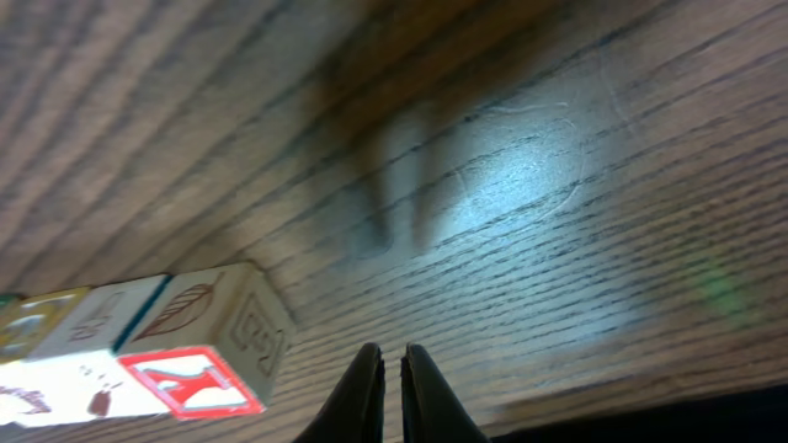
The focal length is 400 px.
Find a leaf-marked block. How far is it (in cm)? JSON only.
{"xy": [203, 350], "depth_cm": 9.5}
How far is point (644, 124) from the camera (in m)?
0.083
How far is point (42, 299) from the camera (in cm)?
13.3
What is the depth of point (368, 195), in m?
0.100
